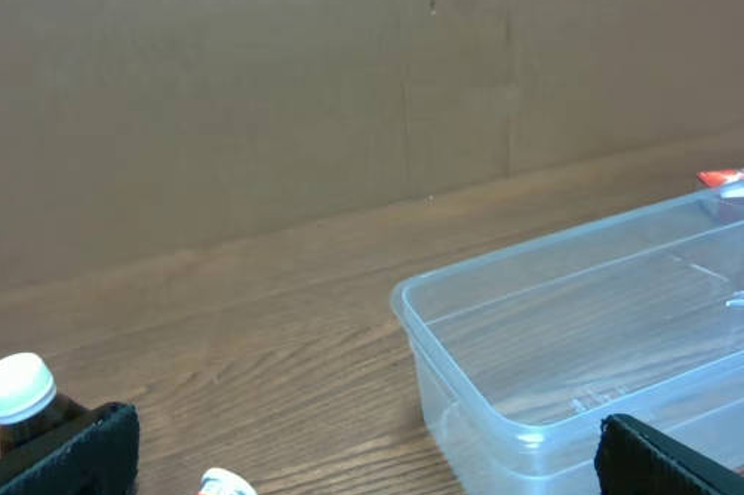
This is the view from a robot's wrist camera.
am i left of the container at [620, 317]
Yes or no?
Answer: yes
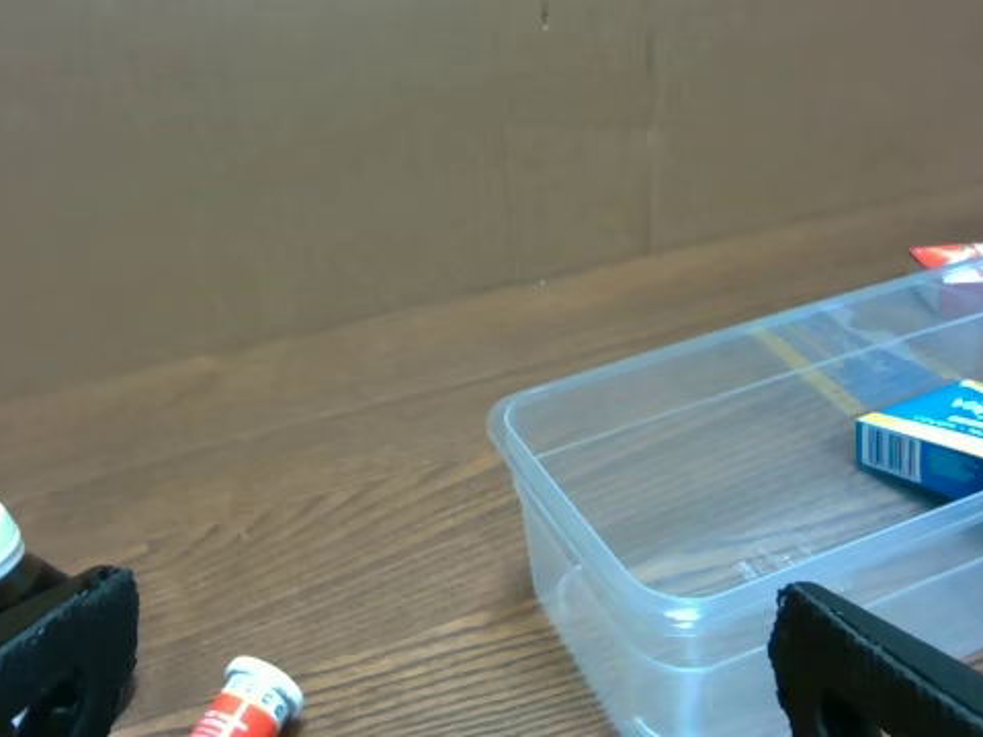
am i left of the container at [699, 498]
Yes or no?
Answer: yes
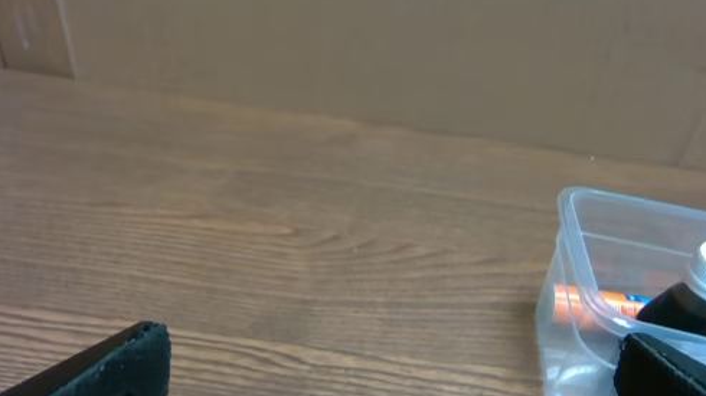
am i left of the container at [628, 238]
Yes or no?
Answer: yes
